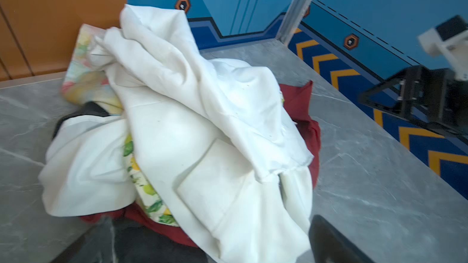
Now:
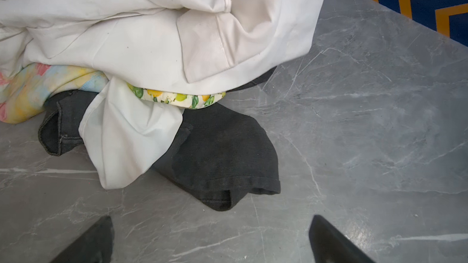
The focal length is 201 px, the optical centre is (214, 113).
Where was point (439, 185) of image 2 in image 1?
out of view
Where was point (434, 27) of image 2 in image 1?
[428, 165]
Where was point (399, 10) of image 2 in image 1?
[399, 141]
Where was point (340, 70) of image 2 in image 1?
[354, 175]
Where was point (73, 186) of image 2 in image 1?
hidden
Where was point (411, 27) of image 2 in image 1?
[410, 158]
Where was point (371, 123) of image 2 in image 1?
[379, 233]
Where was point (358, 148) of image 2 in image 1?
[369, 254]
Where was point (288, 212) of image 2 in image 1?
out of view
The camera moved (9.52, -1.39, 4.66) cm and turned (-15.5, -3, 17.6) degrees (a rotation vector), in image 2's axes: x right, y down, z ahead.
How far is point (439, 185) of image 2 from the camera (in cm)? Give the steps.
Match in image 1: out of view, so can't triangulate
Estimated depth ≈ 28.1 cm
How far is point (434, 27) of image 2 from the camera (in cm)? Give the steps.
Match in image 1: (428, 165)
Lens distortion: small, but non-square pixels can throw off triangulation
Estimated depth ≈ 46.0 cm
